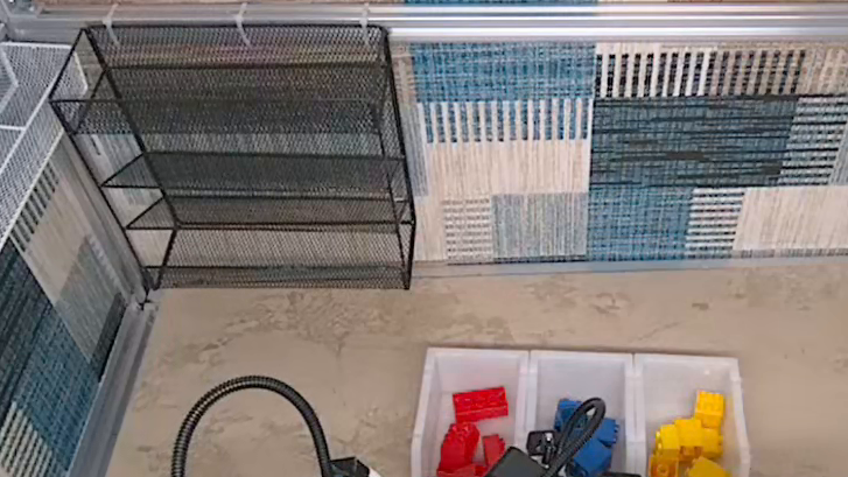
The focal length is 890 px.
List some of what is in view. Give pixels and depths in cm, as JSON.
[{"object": "black wire shelf rack", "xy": [231, 156], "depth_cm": 111.8}]
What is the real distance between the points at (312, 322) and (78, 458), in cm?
33.1
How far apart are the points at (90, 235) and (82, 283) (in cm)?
6.7
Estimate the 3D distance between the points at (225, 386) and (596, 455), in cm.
46.1
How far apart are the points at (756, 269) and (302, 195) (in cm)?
62.6
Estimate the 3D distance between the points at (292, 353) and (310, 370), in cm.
3.6
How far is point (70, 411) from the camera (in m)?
1.100
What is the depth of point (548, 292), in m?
1.198
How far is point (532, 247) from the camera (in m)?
1.250
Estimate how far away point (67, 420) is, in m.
1.091
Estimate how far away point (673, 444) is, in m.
0.985
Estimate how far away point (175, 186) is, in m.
1.150
